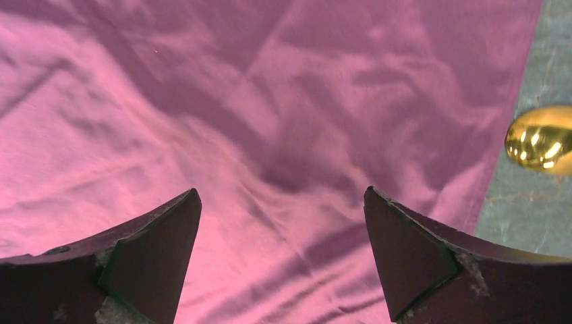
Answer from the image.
the spot at pixel (512, 244) → the spot at pixel (206, 206) length (millimetres): 203
Distance (the spot at pixel (533, 197), the spot at pixel (220, 28)) (millimetres): 222
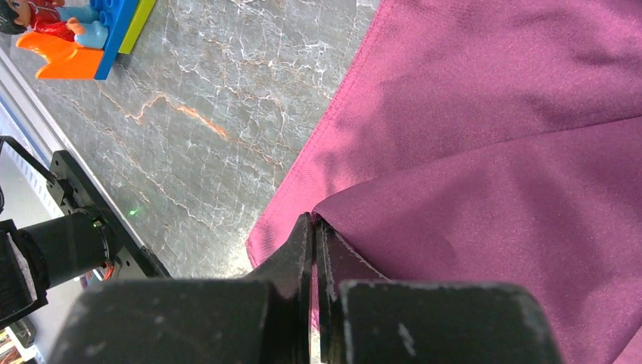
the spot at pixel (397, 233) → the spot at pixel (635, 241) length (millimetres): 88
Distance (the spot at pixel (75, 49), the spot at pixel (338, 130)) (millimetres): 205
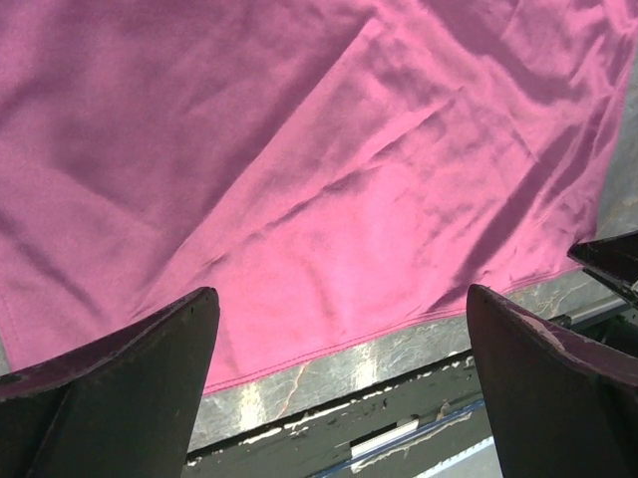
the spot at pixel (272, 153) → the spot at pixel (137, 67) length (millimetres): 76
Distance (the spot at pixel (213, 249), the spot at pixel (49, 103)) (millimetres): 100
